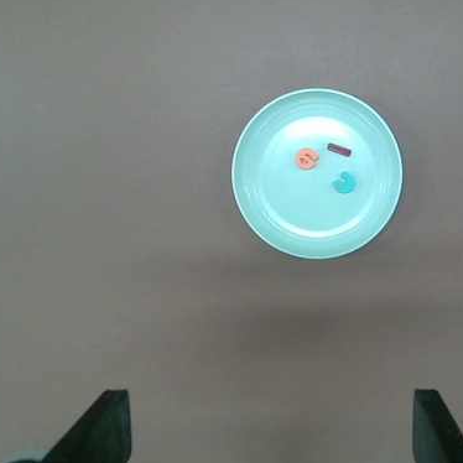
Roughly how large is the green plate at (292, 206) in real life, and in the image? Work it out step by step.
Actual size ~ 19.7 cm
Edges: (316, 88), (316, 258)
Size in pixels = 258 - 88 = 170 px
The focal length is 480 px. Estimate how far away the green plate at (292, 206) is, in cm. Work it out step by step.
Depth = focal length * actual size / size in pixels = 480 * 19.7 / 170 = 55.6 cm
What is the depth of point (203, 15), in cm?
55.9
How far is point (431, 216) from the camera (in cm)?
58.1
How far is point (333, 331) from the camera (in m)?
0.607
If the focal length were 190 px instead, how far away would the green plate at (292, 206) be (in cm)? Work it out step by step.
Depth = focal length * actual size / size in pixels = 190 * 19.7 / 170 = 22.0 cm
